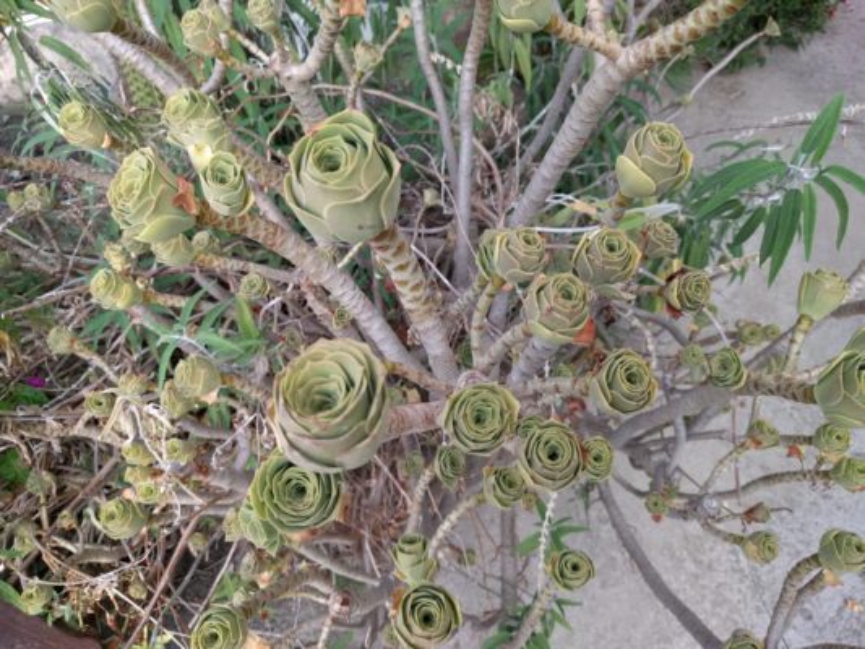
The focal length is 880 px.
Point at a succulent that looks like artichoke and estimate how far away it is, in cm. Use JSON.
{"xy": [331, 406], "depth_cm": 52.4}
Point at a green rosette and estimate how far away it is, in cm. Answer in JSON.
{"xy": [343, 180], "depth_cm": 53.1}
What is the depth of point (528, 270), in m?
0.712
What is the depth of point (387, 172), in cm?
55.4
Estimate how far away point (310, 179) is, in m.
0.533
